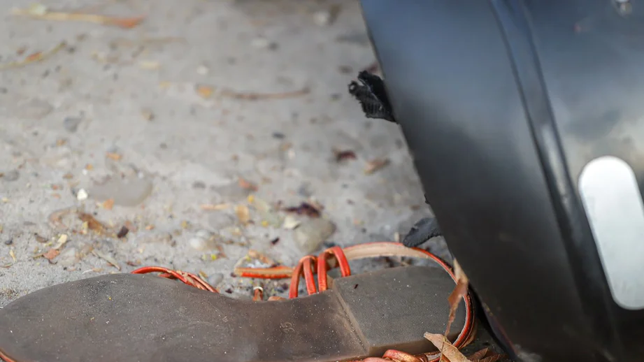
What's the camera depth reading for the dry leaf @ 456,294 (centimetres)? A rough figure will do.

Looks like 52 centimetres.

